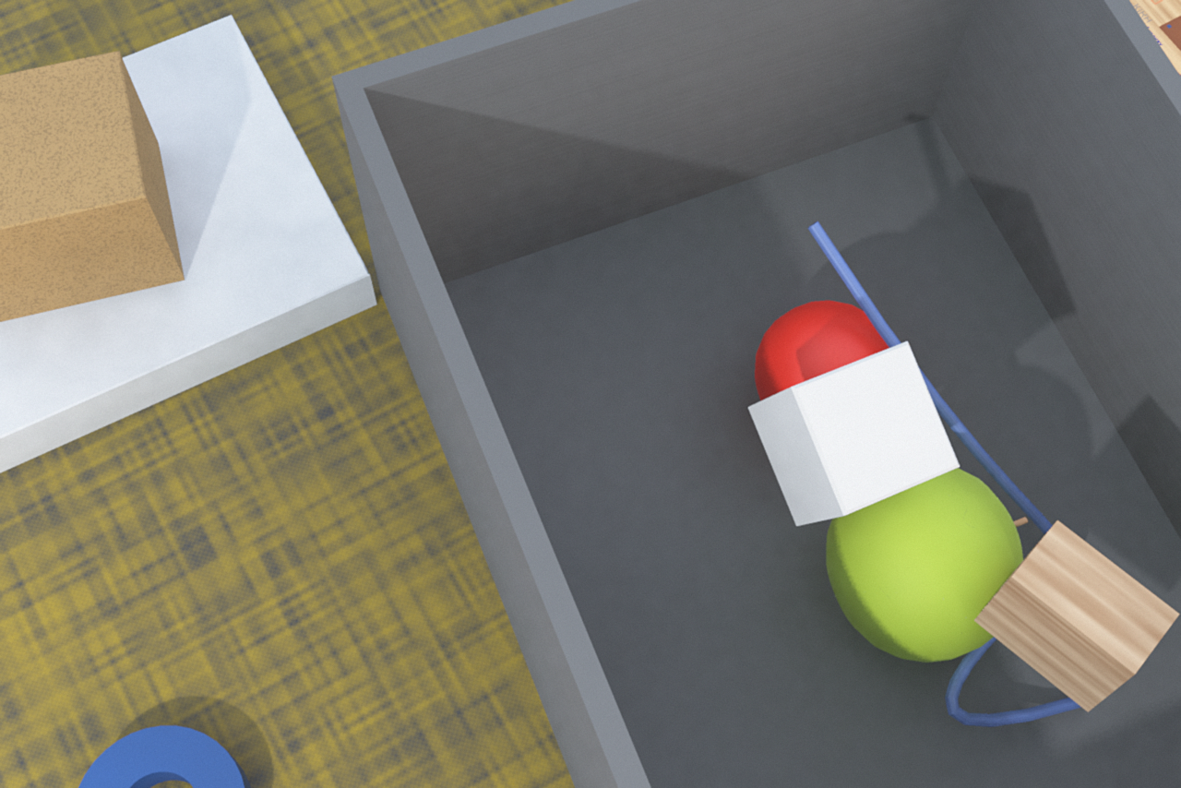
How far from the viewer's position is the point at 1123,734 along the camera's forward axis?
2.121ft

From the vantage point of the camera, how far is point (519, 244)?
72.4 cm

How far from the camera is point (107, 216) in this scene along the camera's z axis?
0.635 m

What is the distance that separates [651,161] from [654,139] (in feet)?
0.059

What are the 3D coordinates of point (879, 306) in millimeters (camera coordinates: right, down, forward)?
(138, -41, 728)

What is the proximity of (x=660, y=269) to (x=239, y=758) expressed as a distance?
0.293 m

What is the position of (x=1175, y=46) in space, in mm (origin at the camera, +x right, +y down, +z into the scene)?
(619, -368, 1622)

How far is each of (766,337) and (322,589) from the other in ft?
0.732

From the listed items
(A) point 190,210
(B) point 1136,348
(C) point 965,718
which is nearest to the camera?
(C) point 965,718

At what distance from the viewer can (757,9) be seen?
629 mm

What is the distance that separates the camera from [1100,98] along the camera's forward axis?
0.623m

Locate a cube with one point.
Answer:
(853, 435)

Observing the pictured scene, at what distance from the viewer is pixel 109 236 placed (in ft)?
2.127

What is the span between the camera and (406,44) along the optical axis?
789mm

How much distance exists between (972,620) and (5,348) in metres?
0.431

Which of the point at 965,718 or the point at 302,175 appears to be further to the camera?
the point at 302,175

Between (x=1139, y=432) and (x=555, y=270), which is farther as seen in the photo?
(x=555, y=270)

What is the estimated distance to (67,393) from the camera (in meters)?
0.672
